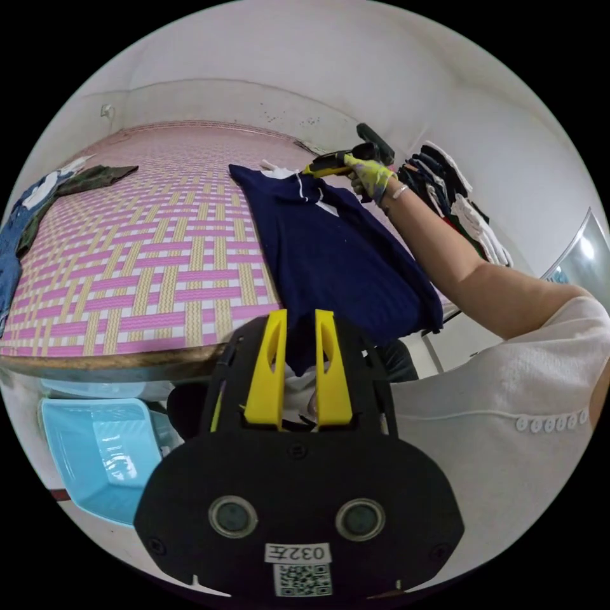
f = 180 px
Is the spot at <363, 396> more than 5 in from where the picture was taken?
no
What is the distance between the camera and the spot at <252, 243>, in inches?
The camera is separated from the spot at <252, 243> by 8.8 in.
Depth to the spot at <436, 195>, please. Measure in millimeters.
From where the picture was taken, the spot at <436, 195> is about 813 mm away.
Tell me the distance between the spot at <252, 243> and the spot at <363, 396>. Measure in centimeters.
Taking depth into account, the spot at <252, 243> and the spot at <363, 396> are 22.3 cm apart.
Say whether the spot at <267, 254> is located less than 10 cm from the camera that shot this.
no
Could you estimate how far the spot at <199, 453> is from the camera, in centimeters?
The camera sees the spot at <199, 453> at a depth of 4.1 cm.
